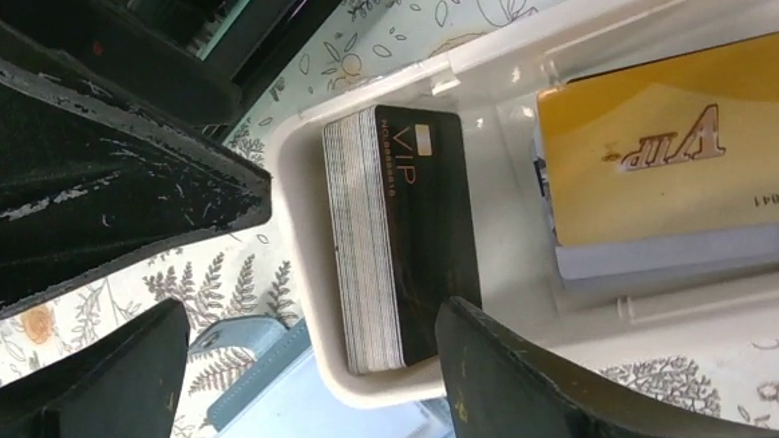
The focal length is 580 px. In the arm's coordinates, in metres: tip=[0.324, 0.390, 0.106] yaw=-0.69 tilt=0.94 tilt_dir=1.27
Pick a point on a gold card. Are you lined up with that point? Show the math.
Gold card: pixel (712, 139)
Where the gripper would land if it went straight down: (376, 289)
Gap right in the image ≈ 0.095 m
Gap up in the image ≈ 0.046 m
Image right, in the arm's axes = (cos(yaw), sin(yaw)) = (cos(-0.69), sin(-0.69)) = (0.771, -0.637)
Image up, in the arm's axes = (-sin(yaw), cos(yaw)) = (0.637, 0.771)
Move = gap right * image right + gap up * image up = 0.095 * (0.771, -0.637) + 0.046 * (0.637, 0.771) = (0.103, -0.025) m
New position = tip + move = (0.324, 0.390) + (0.103, -0.025) = (0.427, 0.365) m
Distance to move = sqrt(0.103^2 + (-0.025)^2) = 0.106 m
Lined up (within 0.02 m)? 0.106 >= 0.02, so no
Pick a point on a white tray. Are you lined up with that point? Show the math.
White tray: pixel (615, 26)
Where the gripper would land if it went straight down: (376, 289)
Gap right in the image ≈ 0.069 m
Gap up in the image ≈ 0.076 m
Image right, in the arm's axes = (cos(yaw), sin(yaw)) = (cos(-0.69), sin(-0.69)) = (0.771, -0.637)
Image up, in the arm's axes = (-sin(yaw), cos(yaw)) = (0.637, 0.771)
Move = gap right * image right + gap up * image up = 0.069 * (0.771, -0.637) + 0.076 * (0.637, 0.771) = (0.102, 0.015) m
New position = tip + move = (0.324, 0.390) + (0.102, 0.015) = (0.426, 0.405) m
Distance to move = sqrt(0.102^2 + 0.015^2) = 0.103 m
Lined up (within 0.02 m)? 0.103 >= 0.02, so no
